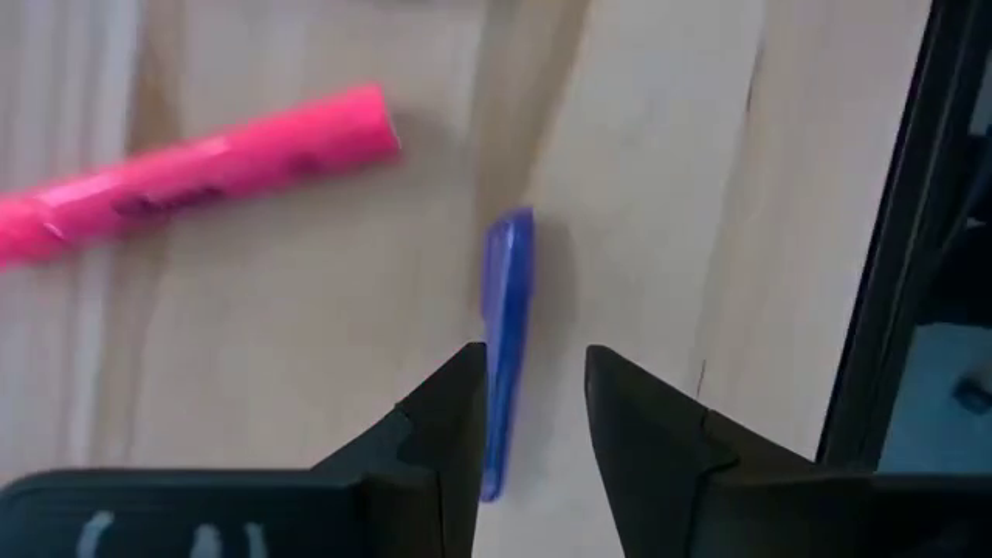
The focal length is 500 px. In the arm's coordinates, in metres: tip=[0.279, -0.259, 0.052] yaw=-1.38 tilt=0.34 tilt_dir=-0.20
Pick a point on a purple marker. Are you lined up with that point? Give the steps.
Purple marker: pixel (504, 349)
Spot straight below the gripper: (520, 347)
Error right in the image ≈ -0.004 m
Error up in the image ≈ 0.000 m
Image right, in the arm's axes = (cos(yaw), sin(yaw)) = (cos(-1.38), sin(-1.38)) = (0.190, -0.982)
Image up, in the arm's axes = (-sin(yaw), cos(yaw)) = (0.982, 0.190)
Move = error right × image right + error up × image up = -0.004 × (0.190, -0.982) + 0.000 × (0.982, 0.190) = (-0.001, 0.004) m
Target = tip + move = (0.279, -0.259) + (-0.001, 0.004) = (0.278, -0.255) m
Distance to move = √((-0.001)² + 0.004²) = 0.004 m
Lined up (within 0.02 m)? 0.004 < 0.02, so yes
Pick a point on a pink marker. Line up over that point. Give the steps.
Pink marker: pixel (186, 180)
Spot straight below the gripper: (520, 347)
Error right in the image ≈ -0.087 m
Error up in the image ≈ 0.046 m
Image right, in the arm's axes = (cos(yaw), sin(yaw)) = (cos(-1.38), sin(-1.38)) = (0.190, -0.982)
Image up, in the arm's axes = (-sin(yaw), cos(yaw)) = (0.982, 0.190)
Move = error right × image right + error up × image up = -0.087 × (0.190, -0.982) + 0.046 × (0.982, 0.190) = (0.029, 0.094) m
Target = tip + move = (0.279, -0.259) + (0.029, 0.094) = (0.308, -0.165) m
Distance to move = √(0.029² + 0.094²) = 0.098 m
Lined up before the move (within 0.02 m)? 0.098 ≥ 0.02, so no
